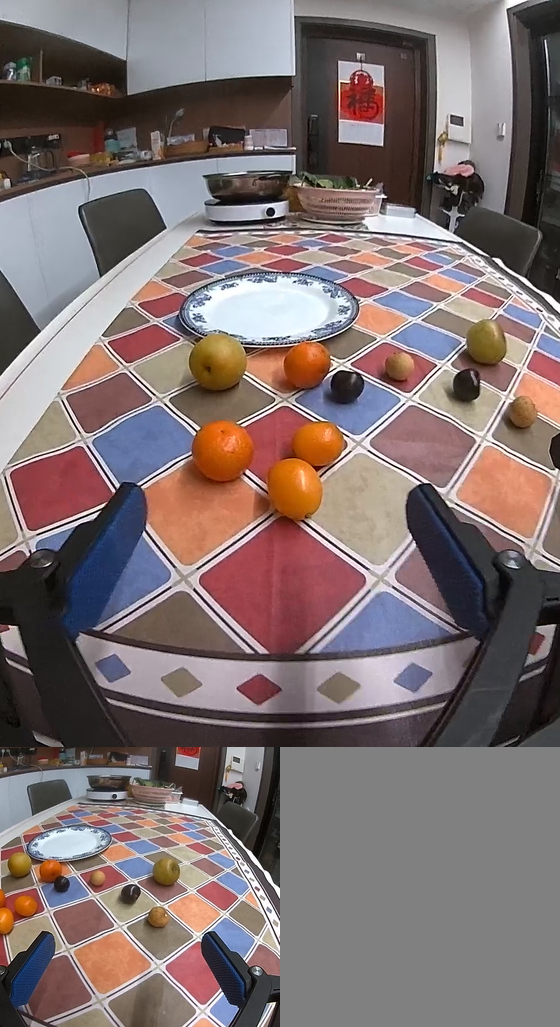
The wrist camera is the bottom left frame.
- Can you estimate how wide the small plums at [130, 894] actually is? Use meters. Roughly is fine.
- 0.03 m
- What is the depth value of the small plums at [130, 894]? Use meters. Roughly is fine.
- 0.26 m
